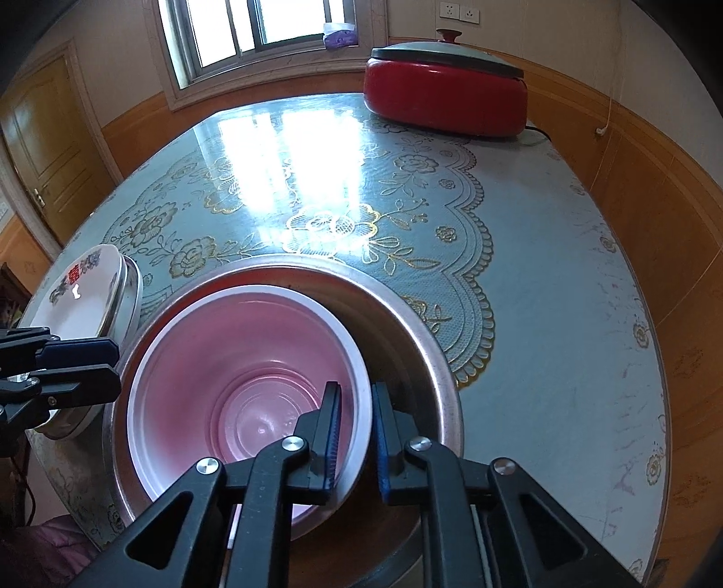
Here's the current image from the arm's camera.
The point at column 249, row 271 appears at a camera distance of 14 cm.
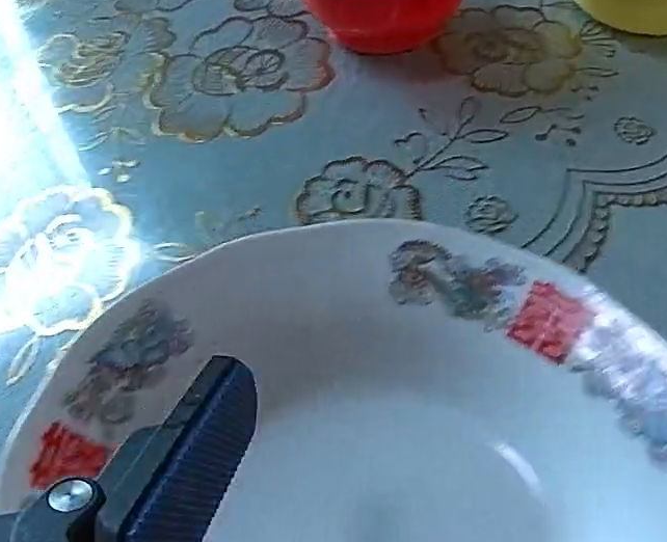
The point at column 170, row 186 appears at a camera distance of 30 cm.
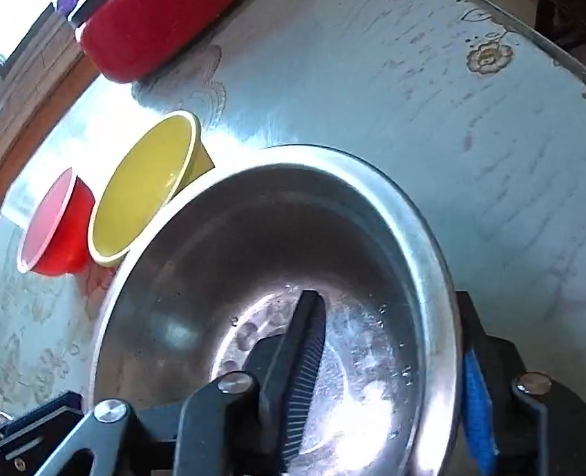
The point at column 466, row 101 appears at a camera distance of 19 cm.
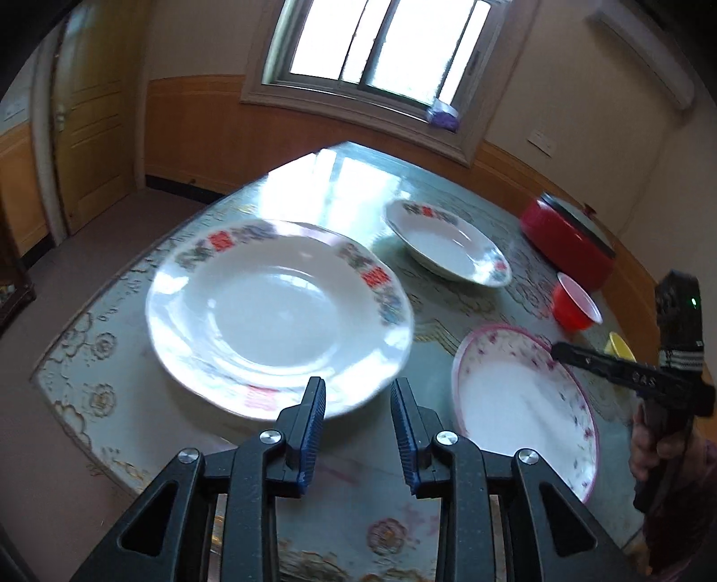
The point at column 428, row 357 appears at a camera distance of 25 cm.
